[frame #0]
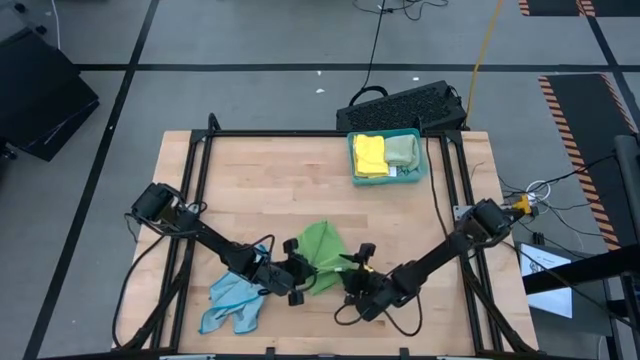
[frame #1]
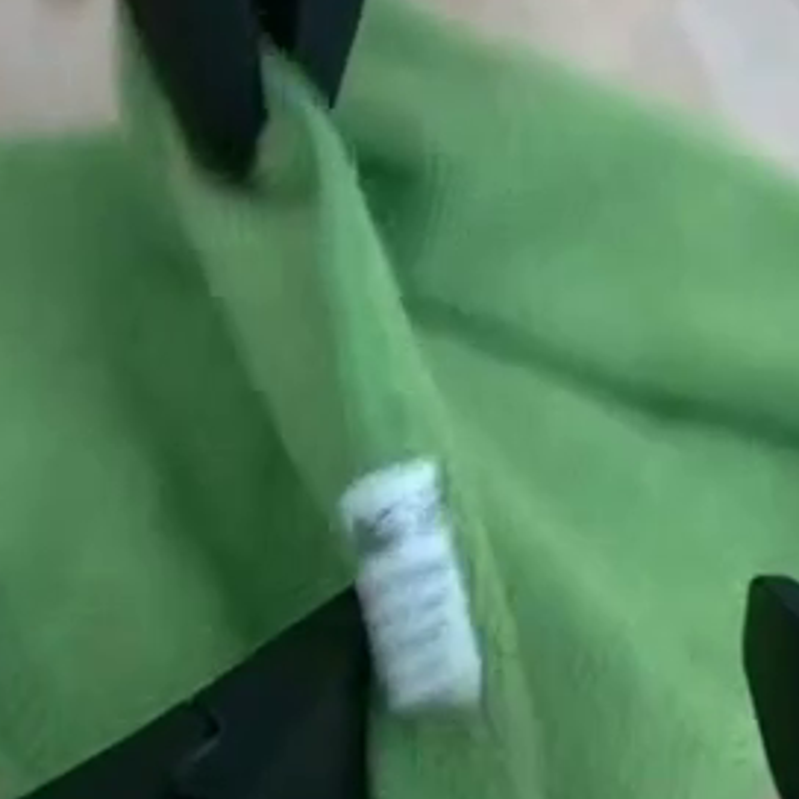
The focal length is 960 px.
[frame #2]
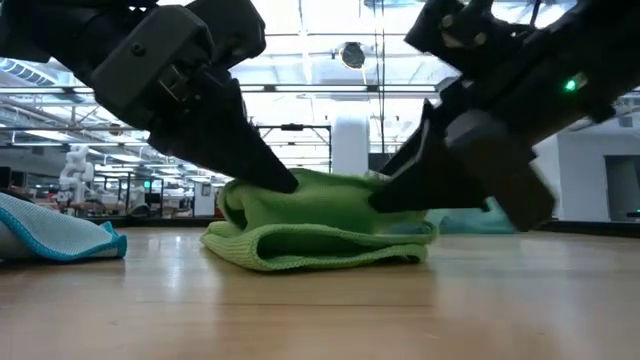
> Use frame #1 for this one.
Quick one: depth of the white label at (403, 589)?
0.089 m
